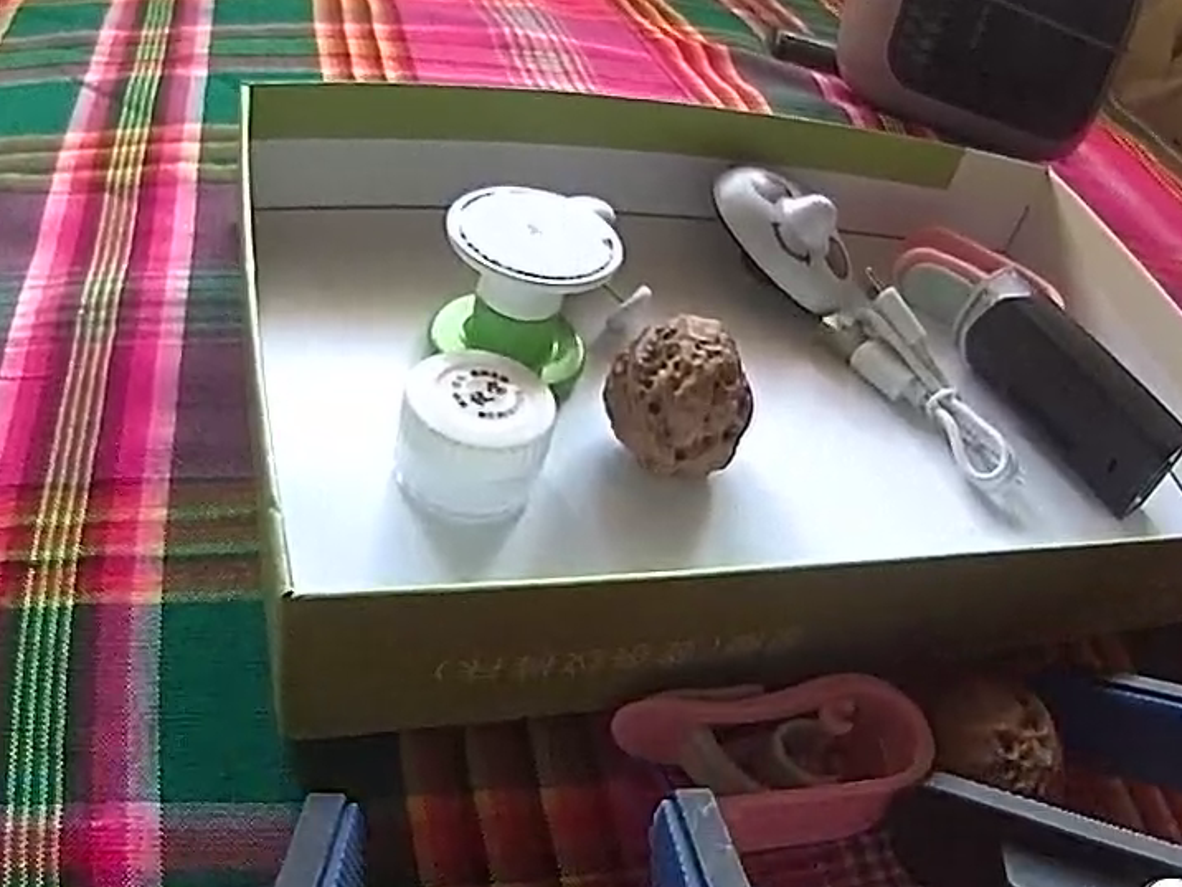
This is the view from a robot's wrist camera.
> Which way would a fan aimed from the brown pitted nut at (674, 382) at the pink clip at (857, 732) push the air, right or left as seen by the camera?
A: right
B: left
A
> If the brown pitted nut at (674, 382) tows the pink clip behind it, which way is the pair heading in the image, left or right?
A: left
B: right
A
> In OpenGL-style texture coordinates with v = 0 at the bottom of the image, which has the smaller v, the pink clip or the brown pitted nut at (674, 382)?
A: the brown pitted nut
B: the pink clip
B
